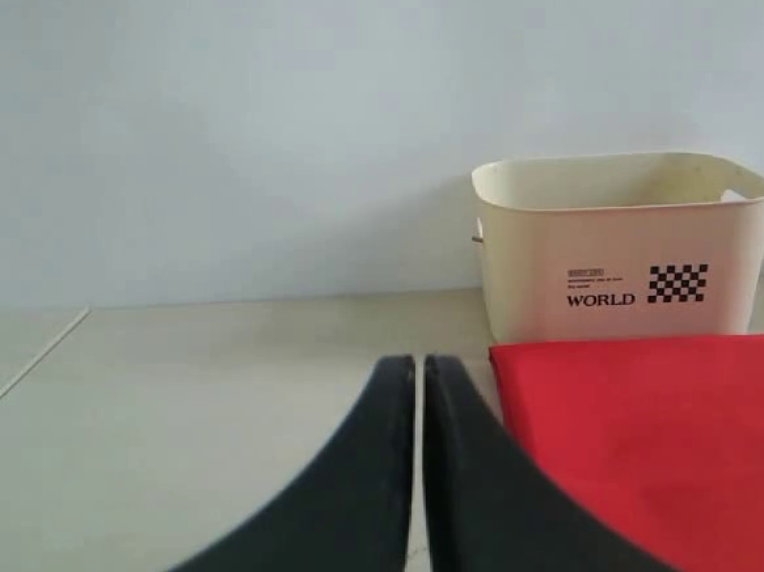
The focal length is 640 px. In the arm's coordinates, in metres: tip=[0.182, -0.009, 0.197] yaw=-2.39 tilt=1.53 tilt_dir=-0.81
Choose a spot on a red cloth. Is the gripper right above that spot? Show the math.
Red cloth: pixel (697, 443)
Going straight down, the gripper lands: below the picture
Gap right in the picture ≈ 0.169 m
Gap up in the picture ≈ 0.246 m
Picture right, in the arm's axes = (cos(yaw), sin(yaw)) = (cos(-2.39), sin(-2.39)) = (-0.731, -0.683)
Picture up, in the arm's axes = (-sin(yaw), cos(yaw)) = (0.683, -0.731)
Move = gap right * picture right + gap up * picture up = 0.169 * (-0.731, -0.683) + 0.246 * (0.683, -0.731) = (0.044, -0.295) m
New position = tip + move = (0.182, -0.009) + (0.044, -0.295) = (0.226, -0.304) m
Distance to move = sqrt(0.044^2 + (-0.295)^2) = 0.298 m
Lined up (within 0.02 m)? 0.298 >= 0.02, so no
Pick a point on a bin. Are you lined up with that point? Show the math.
Bin: pixel (604, 246)
Going straight down, the gripper lands: below the picture
Gap right in the picture ≈ 0.141 m
Gap up in the picture ≈ 0.384 m
Picture right, in the arm's axes = (cos(yaw), sin(yaw)) = (cos(-2.39), sin(-2.39)) = (-0.731, -0.683)
Picture up, in the arm's axes = (-sin(yaw), cos(yaw)) = (0.683, -0.731)
Move = gap right * picture right + gap up * picture up = 0.141 * (-0.731, -0.683) + 0.384 * (0.683, -0.731) = (0.159, -0.377) m
New position = tip + move = (0.182, -0.009) + (0.159, -0.377) = (0.341, -0.386) m
Distance to move = sqrt(0.159^2 + (-0.377)^2) = 0.409 m
Lined up (within 0.02 m)? 0.409 >= 0.02, so no
